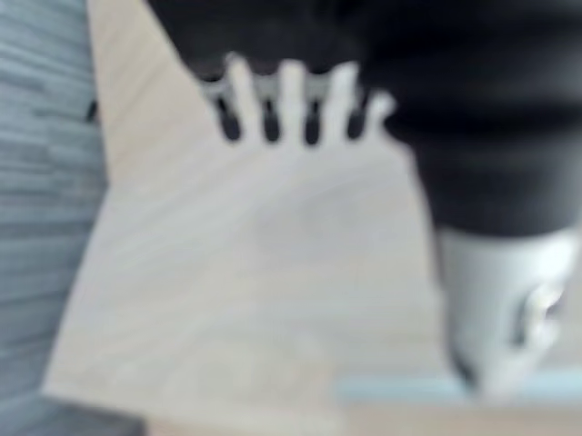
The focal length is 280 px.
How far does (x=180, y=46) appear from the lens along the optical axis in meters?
0.073

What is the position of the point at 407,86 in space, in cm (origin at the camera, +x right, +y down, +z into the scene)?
(2.1, -2.8, 5.4)

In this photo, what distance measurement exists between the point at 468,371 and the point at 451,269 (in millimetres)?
46

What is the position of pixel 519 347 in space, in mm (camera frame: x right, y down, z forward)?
(64, 32, 82)

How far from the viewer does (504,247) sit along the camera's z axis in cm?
6.3

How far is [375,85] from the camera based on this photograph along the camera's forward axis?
6.2 cm

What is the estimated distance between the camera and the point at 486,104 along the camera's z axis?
4.8 cm

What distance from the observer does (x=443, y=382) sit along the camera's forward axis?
191 millimetres

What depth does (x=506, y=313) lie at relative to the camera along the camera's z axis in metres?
0.075

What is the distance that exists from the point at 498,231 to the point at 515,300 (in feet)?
0.075

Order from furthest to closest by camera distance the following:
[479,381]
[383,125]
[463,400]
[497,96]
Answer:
[463,400], [479,381], [383,125], [497,96]

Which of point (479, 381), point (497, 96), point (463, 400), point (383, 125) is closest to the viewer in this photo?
point (497, 96)

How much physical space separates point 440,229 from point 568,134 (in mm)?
31

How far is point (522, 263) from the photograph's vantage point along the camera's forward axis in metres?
0.064

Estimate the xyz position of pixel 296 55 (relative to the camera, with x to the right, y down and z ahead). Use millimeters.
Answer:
(0, -45, 72)

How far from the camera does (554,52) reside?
4.1 cm

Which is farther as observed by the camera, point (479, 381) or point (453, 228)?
point (479, 381)

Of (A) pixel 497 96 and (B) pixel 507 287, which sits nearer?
(A) pixel 497 96

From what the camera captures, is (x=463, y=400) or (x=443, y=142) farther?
(x=463, y=400)

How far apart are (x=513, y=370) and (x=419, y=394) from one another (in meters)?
0.126

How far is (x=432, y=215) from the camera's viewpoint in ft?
0.237
